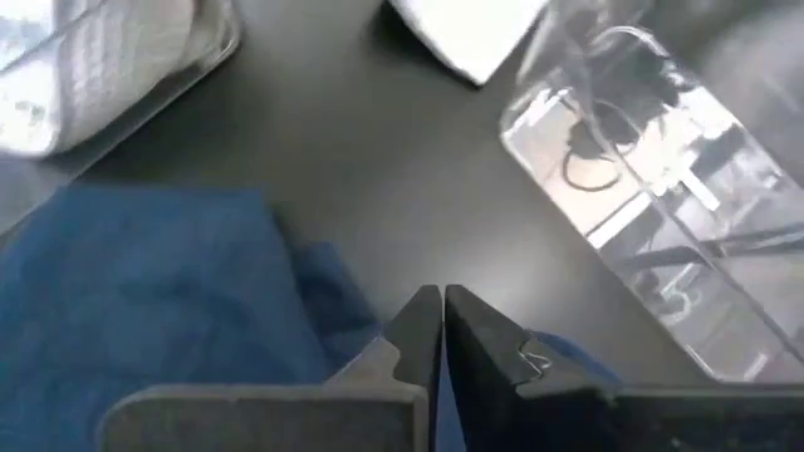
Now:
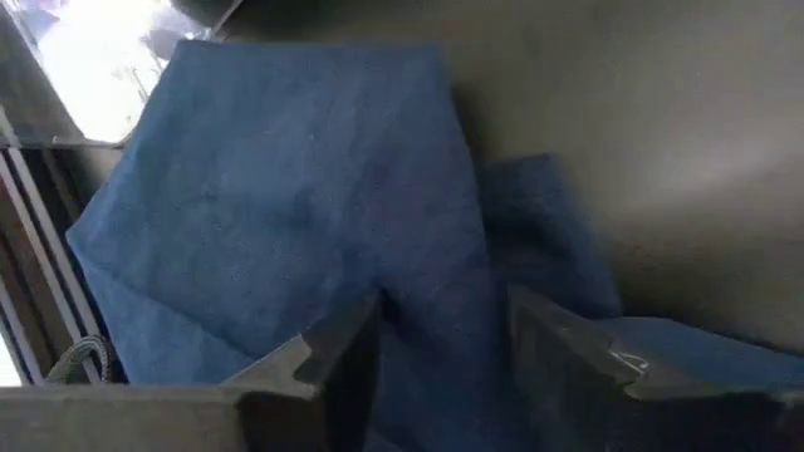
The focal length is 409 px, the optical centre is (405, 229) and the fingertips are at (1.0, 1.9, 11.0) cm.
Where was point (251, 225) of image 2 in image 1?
[141, 294]
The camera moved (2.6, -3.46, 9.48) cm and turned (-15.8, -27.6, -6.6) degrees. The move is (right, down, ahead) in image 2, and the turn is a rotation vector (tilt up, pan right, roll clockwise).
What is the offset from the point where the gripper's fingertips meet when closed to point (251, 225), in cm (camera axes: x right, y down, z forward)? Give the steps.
Same point in image 1: (141, 294)
Lens distortion: small
Without the rotation = (141, 294) rotated by (15.8, 27.6, 6.6) degrees = (369, 162)
Disparity in x = 369 - 251 = 118 px
Pixels from centre = 369 - 405 = -36 px
Depth = (focal length * move right - pixels from centre * move ahead) / disparity = (409 * 2.6 - (-36) * 9.48) / 118 = (1063.4 - (-341.28)) / 118 = 1404.68 / 118 = 11.9 cm
Right of the camera = (x - centre x) * depth / focal length = (251 - 405) * 11.9 / 409 = -4.5 cm
Down from the camera = (y - centre y) * depth / focal length = (225 - 229) * 11.9 / 409 = -0.1 cm
From the fingertips = (right, down, depth) - fingertips = (-4.5, -0.1, 11.9) - (1.0, 1.9, 11.0) = (-5.5, -2.0, 0.9) cm
If I closed now, would that point be between the fingertips? no
